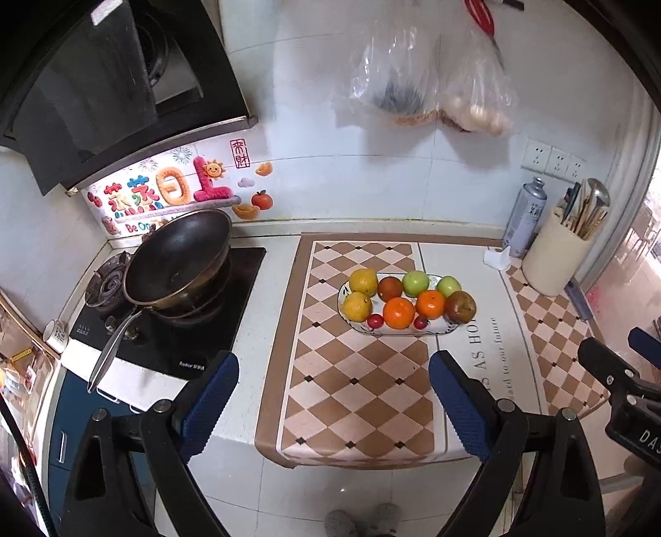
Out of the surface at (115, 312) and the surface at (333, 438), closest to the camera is the surface at (333, 438).
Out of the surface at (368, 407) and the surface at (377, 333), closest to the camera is the surface at (368, 407).
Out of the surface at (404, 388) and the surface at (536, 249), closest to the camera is the surface at (404, 388).
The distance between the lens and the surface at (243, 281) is 63 cm.
